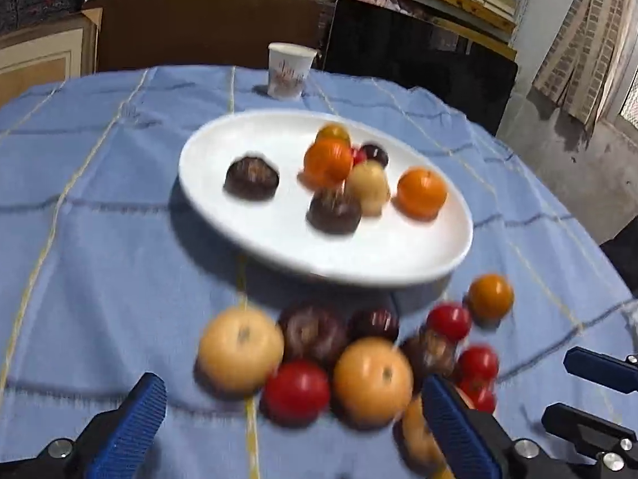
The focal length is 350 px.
If a robot cleared objects in order of distance from the camera, farthest first, would the red tomato at (296,392) be cleared before the paper cup?
no
Using a heat-style depth colormap where near is light and far is dark, would the red tomato at (296,392) or the paper cup be the lighter patch? Answer the paper cup or the red tomato at (296,392).
the red tomato
In top-left-origin pixel coordinates, is the y of the paper cup minus the y of the red tomato at (296,392) positive or negative?
negative
